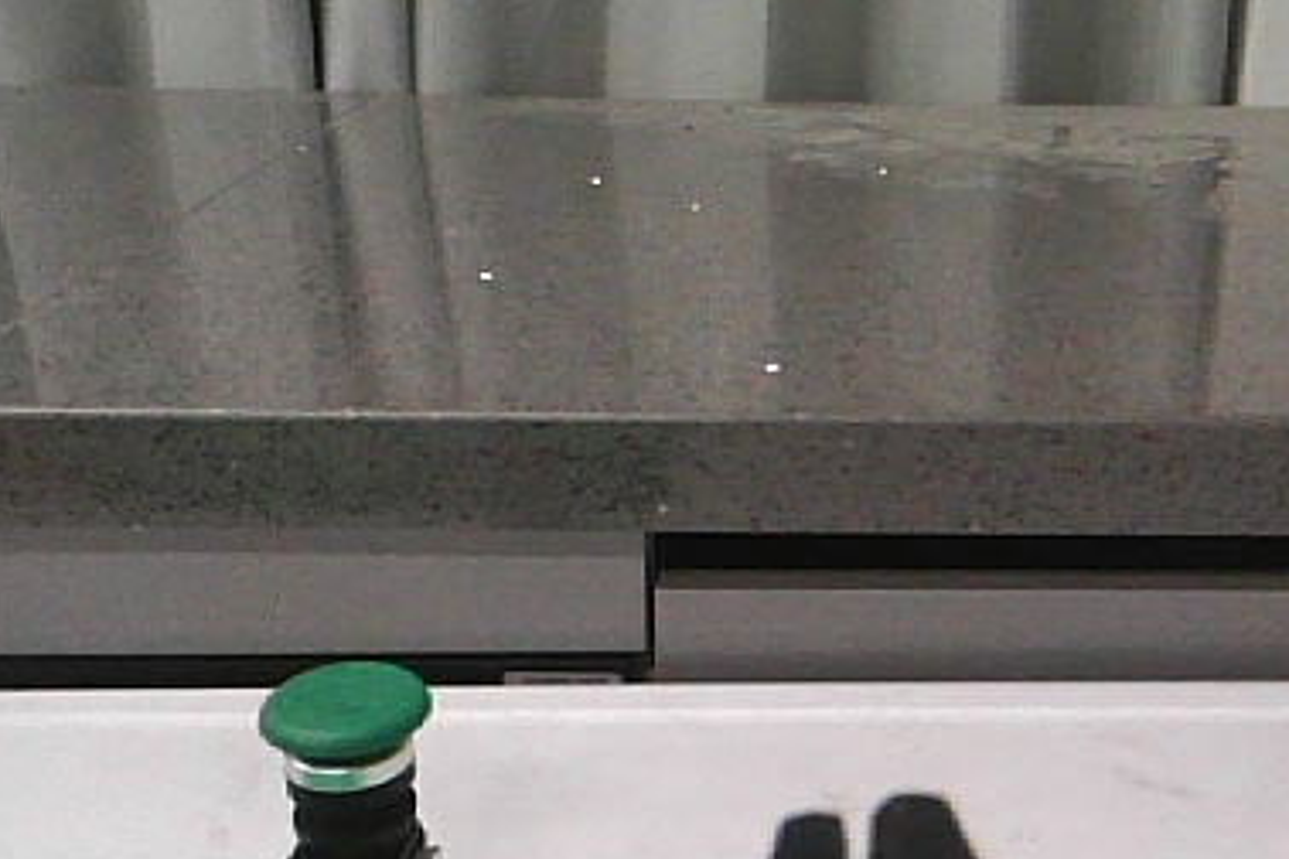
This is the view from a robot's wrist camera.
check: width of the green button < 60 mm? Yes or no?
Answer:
yes
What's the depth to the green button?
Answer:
393 mm
